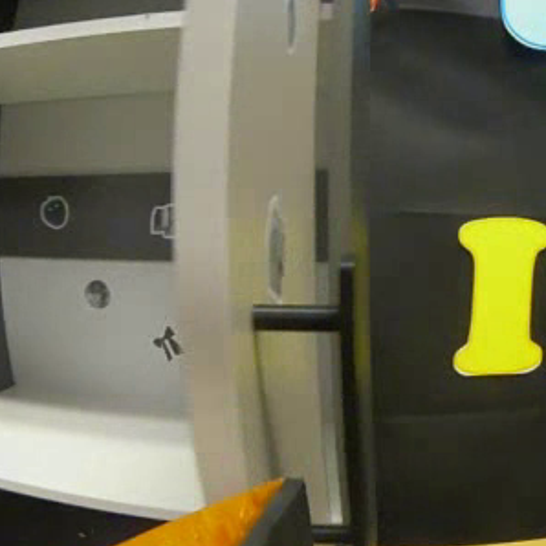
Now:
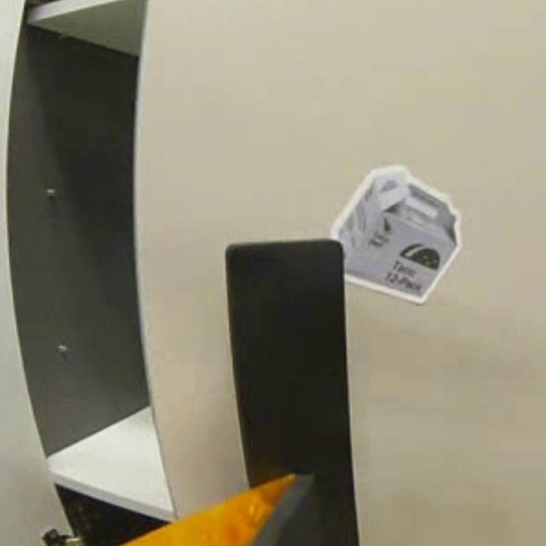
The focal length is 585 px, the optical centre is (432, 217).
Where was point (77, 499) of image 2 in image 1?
out of view
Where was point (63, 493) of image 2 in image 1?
out of view
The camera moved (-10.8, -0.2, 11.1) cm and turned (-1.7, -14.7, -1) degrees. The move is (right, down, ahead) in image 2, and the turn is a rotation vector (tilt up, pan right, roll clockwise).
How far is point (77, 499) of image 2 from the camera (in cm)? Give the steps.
In image 1: out of view, so can't triangulate
Depth ≈ 43.0 cm
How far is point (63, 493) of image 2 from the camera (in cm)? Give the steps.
In image 1: out of view, so can't triangulate
Depth ≈ 41.0 cm
